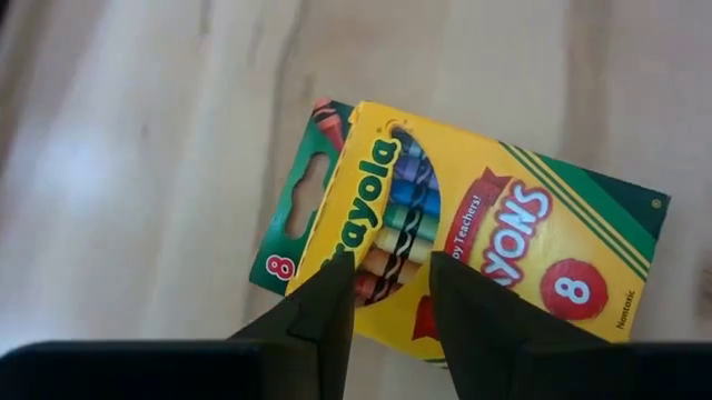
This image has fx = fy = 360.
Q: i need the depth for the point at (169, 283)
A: It's roughly 11.3 cm from the lens.
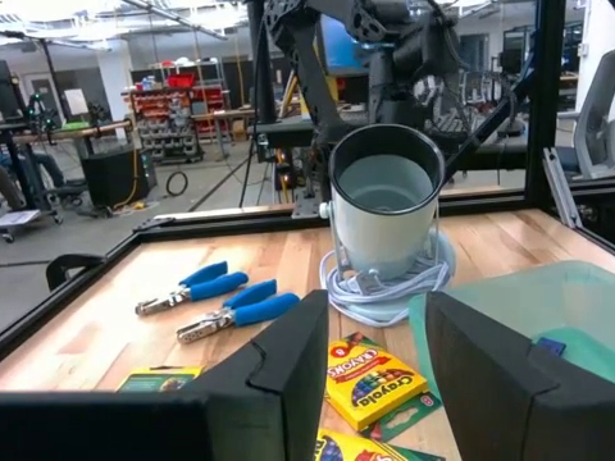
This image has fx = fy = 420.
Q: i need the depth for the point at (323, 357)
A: It's roughly 9.3 cm from the lens.
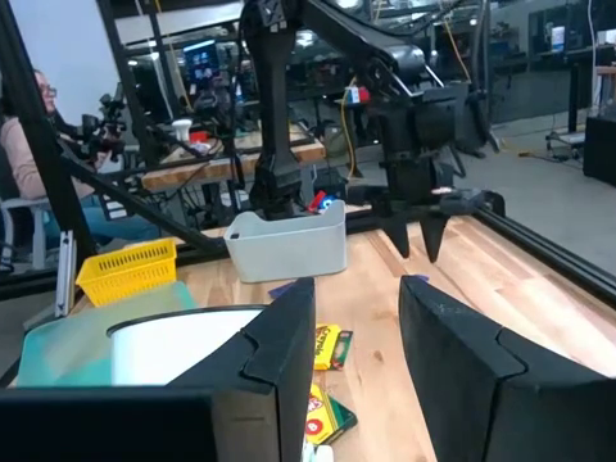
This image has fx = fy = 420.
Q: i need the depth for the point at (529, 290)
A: It's roughly 52.6 cm from the lens.
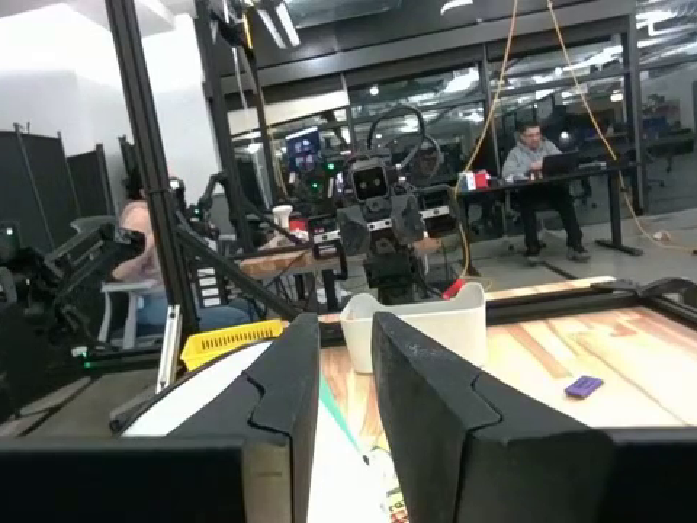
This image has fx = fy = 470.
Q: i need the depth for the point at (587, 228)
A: It's roughly 481.9 cm from the lens.
